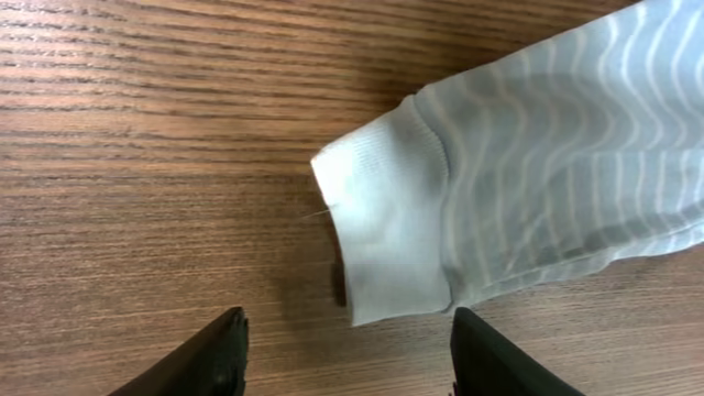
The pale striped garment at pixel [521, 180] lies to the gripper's right.
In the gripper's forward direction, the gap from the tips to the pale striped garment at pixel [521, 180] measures 0.042 m.
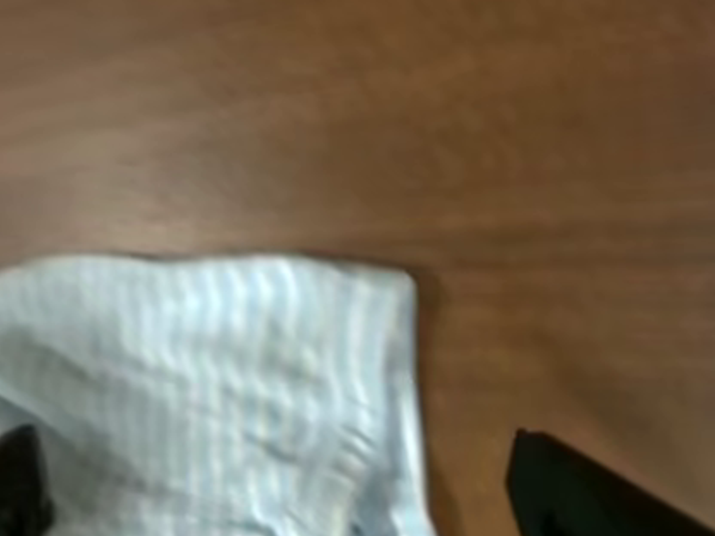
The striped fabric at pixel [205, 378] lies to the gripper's left.
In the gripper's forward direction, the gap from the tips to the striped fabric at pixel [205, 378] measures 0.103 m.
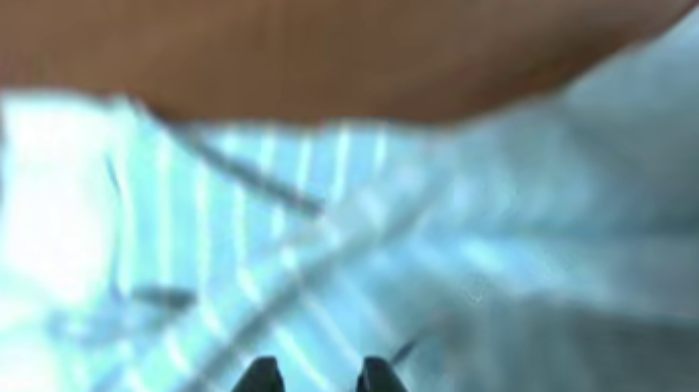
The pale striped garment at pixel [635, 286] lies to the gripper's right.
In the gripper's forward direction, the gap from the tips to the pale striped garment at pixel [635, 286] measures 0.066 m.
